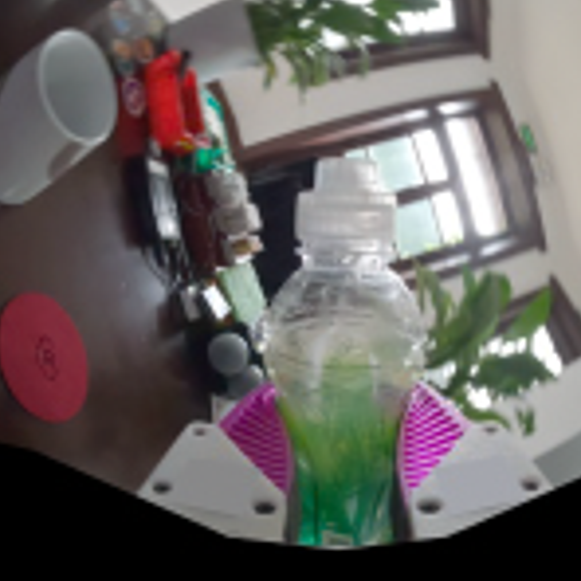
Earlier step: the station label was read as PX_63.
How far back from the lens is the point at x=531, y=139 in cm? Format: JSON
=> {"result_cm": 265}
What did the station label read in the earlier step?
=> The station label read PX_63.
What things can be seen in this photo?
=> There is a gripper holding a clear bottle of green liquid, a white cup, a flat red disc, a dark table with assorted items on it, green plants and windows.
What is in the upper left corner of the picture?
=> It is a white cup lying on the dark table.
Need depth of the table at x=115, y=264 from the camera. Give it in cm. Format: JSON
=> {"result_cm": 30}
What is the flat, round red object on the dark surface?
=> A red coaster or disc
From where the camera is, is the point at x=437, y=123 the more distant one compared to the point at x=276, y=245? Format: JSON
=> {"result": true}
